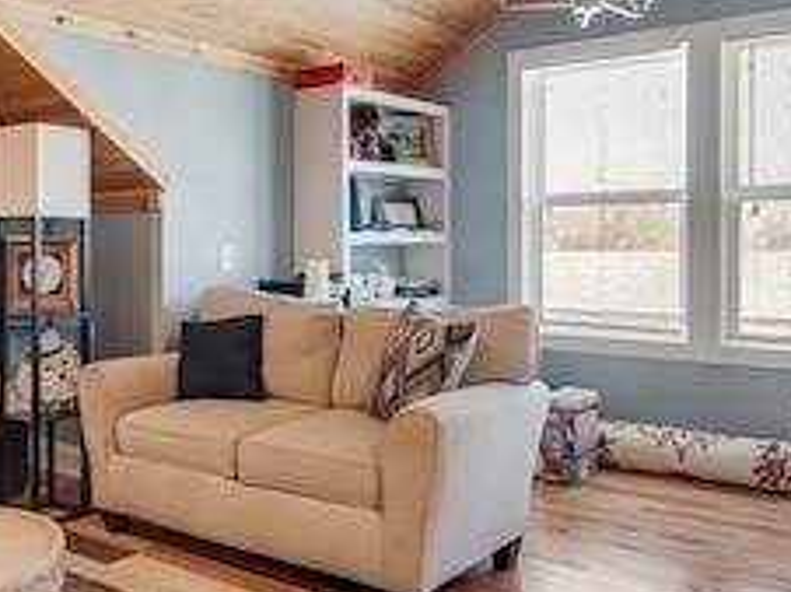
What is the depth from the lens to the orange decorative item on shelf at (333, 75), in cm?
471.3
